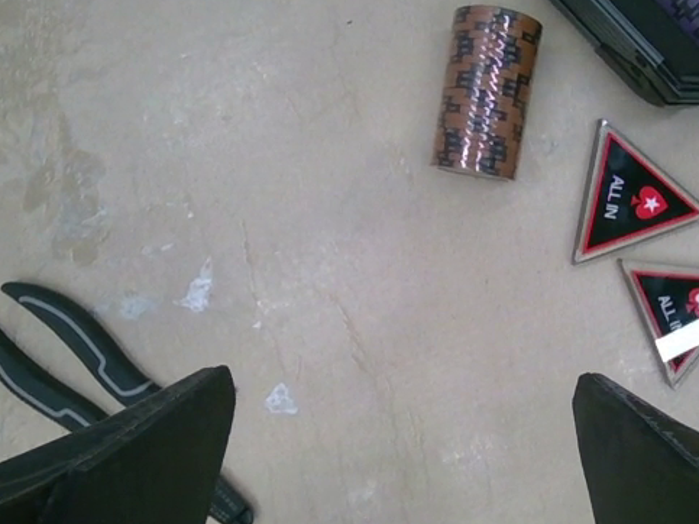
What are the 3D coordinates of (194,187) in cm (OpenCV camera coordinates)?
(-7.6, -3.7, 32.7)

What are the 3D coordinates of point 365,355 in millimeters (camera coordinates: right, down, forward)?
(9, 48, 322)

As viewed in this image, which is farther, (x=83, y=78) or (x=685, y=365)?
(x=83, y=78)

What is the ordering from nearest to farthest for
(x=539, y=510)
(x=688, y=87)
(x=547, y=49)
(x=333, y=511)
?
(x=688, y=87) → (x=547, y=49) → (x=539, y=510) → (x=333, y=511)

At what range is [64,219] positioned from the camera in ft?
1.12

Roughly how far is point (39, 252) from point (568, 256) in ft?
0.89

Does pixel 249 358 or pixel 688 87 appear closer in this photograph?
pixel 688 87

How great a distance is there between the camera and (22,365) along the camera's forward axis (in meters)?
0.35

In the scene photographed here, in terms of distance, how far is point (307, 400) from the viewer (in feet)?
1.09

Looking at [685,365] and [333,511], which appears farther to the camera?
[333,511]

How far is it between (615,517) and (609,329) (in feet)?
0.67

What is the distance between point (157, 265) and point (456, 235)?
15.5 centimetres

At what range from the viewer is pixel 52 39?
330 mm

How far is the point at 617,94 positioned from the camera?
28.3 cm

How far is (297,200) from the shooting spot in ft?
1.04

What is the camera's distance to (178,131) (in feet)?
1.06

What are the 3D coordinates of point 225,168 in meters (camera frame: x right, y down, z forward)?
(-0.061, -0.046, 0.323)

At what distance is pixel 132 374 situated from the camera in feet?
1.11

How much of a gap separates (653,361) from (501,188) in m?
0.12

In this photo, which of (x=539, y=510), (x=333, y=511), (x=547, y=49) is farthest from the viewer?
(x=333, y=511)

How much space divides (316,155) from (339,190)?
0.066ft

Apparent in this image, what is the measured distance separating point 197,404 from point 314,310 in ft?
0.64

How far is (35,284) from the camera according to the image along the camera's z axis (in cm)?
34.8
